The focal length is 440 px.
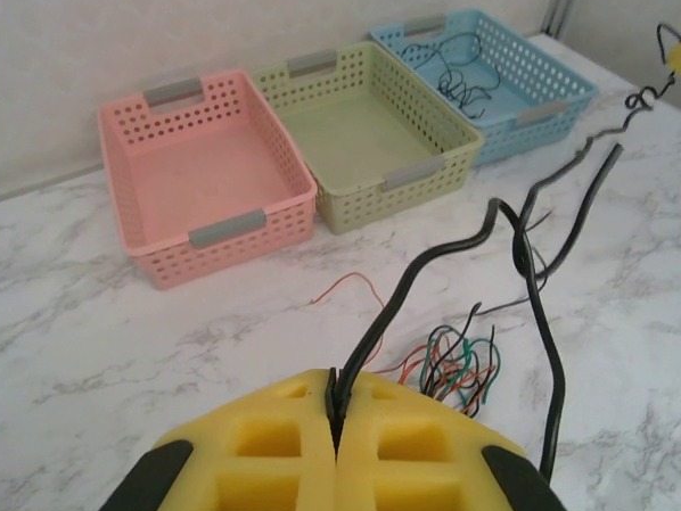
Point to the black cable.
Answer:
(408, 279)

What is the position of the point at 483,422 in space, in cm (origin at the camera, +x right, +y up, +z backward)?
(13.1, -15.3, -40.6)

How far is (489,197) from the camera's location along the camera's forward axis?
1.936 feet

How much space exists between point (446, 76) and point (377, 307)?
1.573 feet

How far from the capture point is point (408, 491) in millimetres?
60

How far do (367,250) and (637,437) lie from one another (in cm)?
31.9

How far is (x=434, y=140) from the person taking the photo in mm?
625

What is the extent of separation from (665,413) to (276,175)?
50.6 cm

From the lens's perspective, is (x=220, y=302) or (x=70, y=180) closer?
(x=220, y=302)

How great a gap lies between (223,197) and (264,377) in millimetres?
262

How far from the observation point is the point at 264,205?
0.578 metres

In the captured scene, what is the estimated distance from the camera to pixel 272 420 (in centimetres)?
7.1

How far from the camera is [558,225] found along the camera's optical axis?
55.6 cm

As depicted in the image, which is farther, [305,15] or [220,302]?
[305,15]

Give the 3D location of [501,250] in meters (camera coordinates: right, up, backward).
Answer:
(0.192, 0.005, -0.532)

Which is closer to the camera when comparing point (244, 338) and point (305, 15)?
point (244, 338)

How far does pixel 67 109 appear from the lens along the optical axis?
591 millimetres

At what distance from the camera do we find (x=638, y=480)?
374 mm
